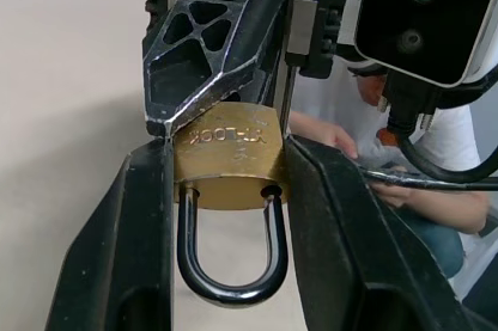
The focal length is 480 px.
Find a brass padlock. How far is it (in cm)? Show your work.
Pixel: (229, 151)
Endpoints: (229, 102), (232, 209)
Apparent size = √((232 - 229)² + (209 - 102)²) = 107 px
Actual size ≈ 2.3 cm
Depth = focal length · actual size / apparent size = 480 · 2.3 / 107 = 10.3 cm
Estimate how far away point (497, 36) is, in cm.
14.5
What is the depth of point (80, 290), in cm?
6.2
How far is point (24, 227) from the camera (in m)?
0.22
